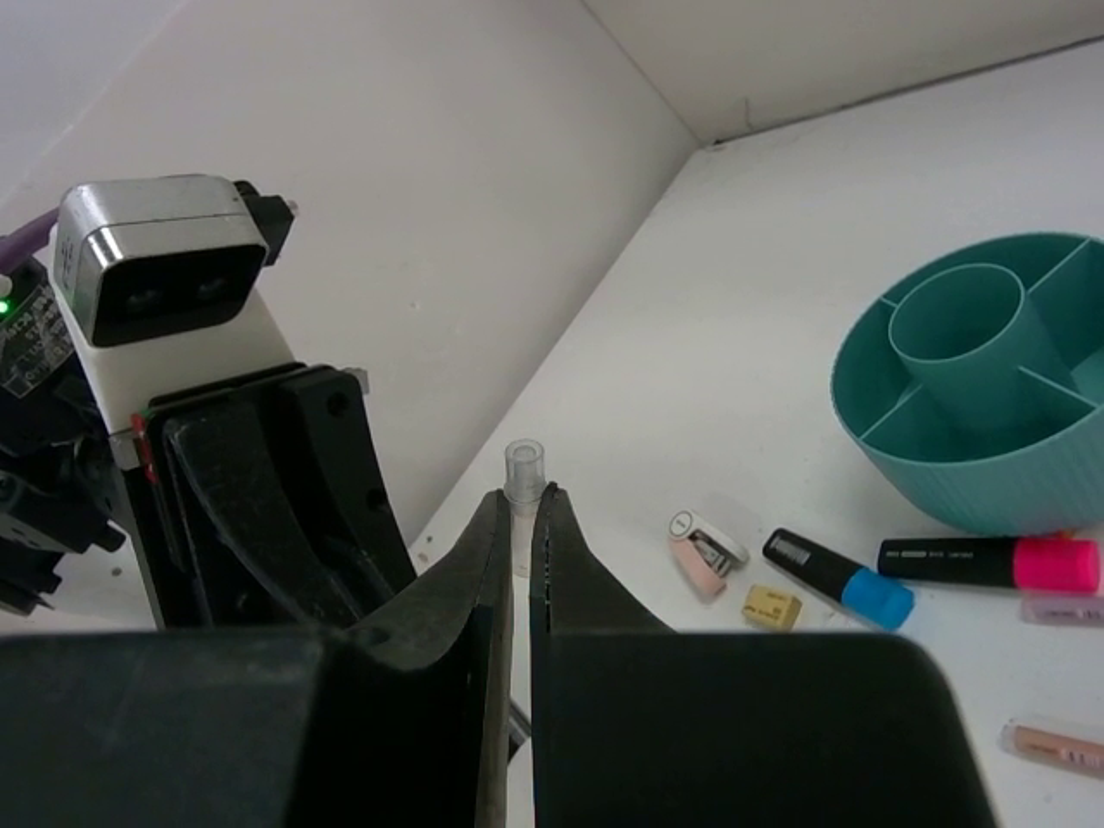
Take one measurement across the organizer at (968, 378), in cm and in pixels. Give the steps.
Real span: about 15.7 cm
Edge pixels: (967, 249), (967, 530)
Span in pixels = 530 - 249 = 281 px
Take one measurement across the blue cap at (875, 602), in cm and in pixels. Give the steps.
Real span: about 2.5 cm
Edge pixels: (867, 619), (888, 579)
Span in pixels = sqrt((888 - 867)^2 + (619 - 579)^2) = 45 px
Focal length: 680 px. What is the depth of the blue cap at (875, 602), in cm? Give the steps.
Distance from the camera = focal length * real span / span in pixels = 680 * 2.5 / 45 = 37.8 cm
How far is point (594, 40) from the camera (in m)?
0.909
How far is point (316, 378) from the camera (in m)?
0.208
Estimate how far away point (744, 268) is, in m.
0.702
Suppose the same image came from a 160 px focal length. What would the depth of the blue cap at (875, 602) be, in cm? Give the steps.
Distance from the camera = focal length * real span / span in pixels = 160 * 2.5 / 45 = 8.9 cm
